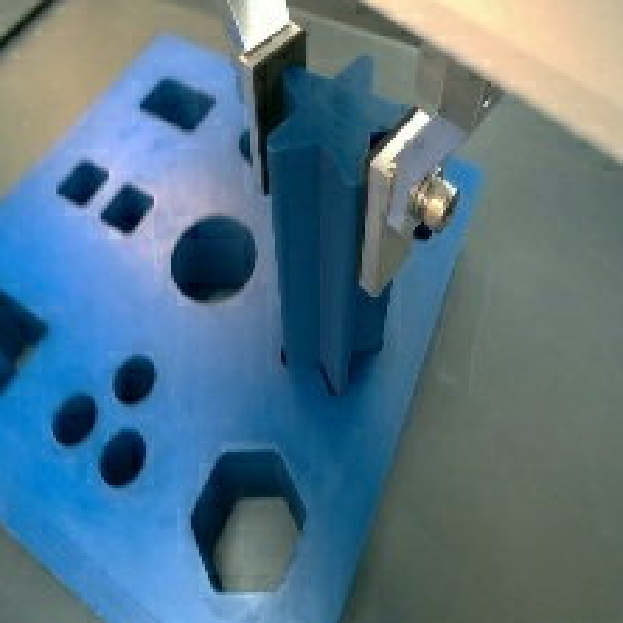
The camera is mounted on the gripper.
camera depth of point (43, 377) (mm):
189
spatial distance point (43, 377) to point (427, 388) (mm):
190
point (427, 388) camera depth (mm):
244
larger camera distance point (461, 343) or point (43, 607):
point (461, 343)
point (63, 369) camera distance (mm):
191
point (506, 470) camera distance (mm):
225
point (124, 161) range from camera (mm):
247
